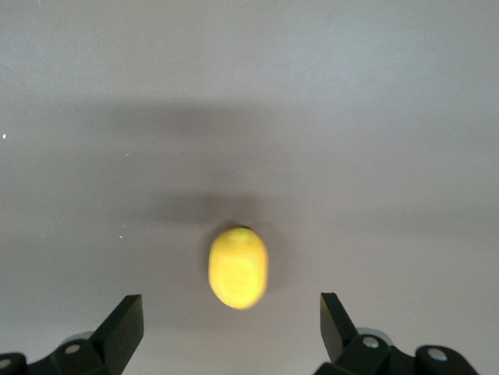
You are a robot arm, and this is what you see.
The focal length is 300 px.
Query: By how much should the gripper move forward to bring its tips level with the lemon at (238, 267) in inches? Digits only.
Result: 5
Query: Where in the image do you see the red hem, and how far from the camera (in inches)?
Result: not in view
